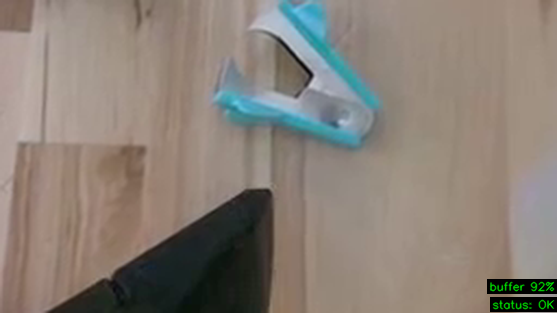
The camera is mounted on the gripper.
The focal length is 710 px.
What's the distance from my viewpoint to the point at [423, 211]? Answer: Roughly 25.7 centimetres.
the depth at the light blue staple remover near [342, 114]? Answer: Roughly 24.9 centimetres.
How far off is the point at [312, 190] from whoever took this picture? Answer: Roughly 25.8 centimetres.
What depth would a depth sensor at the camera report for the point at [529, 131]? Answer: Roughly 26.1 centimetres.
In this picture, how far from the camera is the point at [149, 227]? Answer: Roughly 25.7 centimetres.
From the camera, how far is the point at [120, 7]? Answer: Roughly 26.7 centimetres.
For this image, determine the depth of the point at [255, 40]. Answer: Roughly 26.5 centimetres.
